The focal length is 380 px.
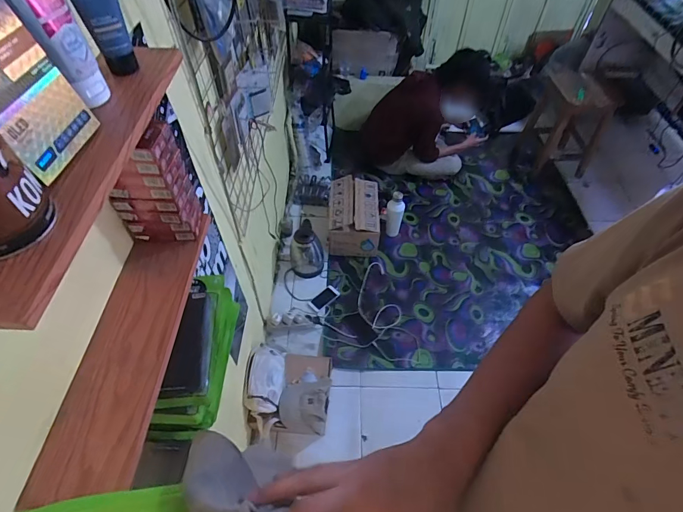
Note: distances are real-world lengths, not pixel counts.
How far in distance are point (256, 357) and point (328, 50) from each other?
1572 mm

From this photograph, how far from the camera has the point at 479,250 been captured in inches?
74.14

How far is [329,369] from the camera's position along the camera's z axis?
1402 mm

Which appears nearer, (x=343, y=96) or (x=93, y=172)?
(x=93, y=172)

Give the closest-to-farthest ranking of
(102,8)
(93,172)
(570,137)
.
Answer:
(93,172)
(102,8)
(570,137)

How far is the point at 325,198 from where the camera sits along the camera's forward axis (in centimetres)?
201.7

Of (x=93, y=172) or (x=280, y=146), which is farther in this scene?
(x=280, y=146)

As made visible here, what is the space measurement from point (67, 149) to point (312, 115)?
1.80m

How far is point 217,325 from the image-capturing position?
61.4cm

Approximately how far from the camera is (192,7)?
682 mm

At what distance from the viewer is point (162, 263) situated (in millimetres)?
551

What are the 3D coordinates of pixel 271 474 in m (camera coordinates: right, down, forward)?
(-0.063, 0.197, 0.345)

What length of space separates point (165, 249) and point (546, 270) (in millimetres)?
1719

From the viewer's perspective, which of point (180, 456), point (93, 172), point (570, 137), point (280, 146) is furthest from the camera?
point (570, 137)

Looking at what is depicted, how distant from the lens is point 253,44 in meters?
1.15

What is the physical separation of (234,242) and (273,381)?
51.0cm

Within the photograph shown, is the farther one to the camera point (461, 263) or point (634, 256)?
point (461, 263)

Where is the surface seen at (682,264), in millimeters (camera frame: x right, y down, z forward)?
(207, 5, 232)

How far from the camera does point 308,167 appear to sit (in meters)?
2.14

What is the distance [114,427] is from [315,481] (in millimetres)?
248

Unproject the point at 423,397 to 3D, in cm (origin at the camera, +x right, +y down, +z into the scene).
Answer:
(30.9, 53.1, 143.3)

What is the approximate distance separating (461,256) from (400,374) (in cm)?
69.5

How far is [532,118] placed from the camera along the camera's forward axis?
2402 mm
